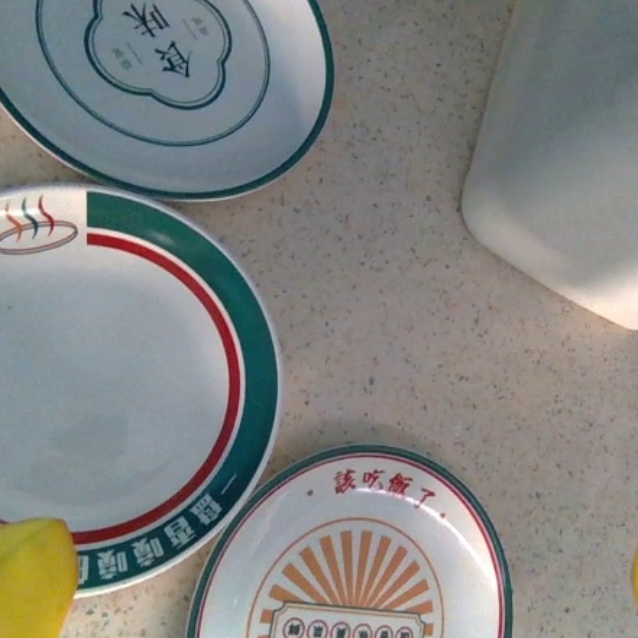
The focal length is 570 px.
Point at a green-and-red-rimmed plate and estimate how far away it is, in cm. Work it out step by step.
Position in the image: (71, 363)
Edge pixels: (81, 185), (81, 596)
Apparent size = 596 − 185 = 411 px
True size ≈ 18.1 cm
Depth = focal length × true size / apparent size = 570 × 18.1 / 411 = 25.1 cm
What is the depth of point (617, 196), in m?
0.262
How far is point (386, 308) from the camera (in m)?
0.333
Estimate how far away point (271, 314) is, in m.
0.304
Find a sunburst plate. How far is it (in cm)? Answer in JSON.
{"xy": [352, 580], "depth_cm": 30.0}
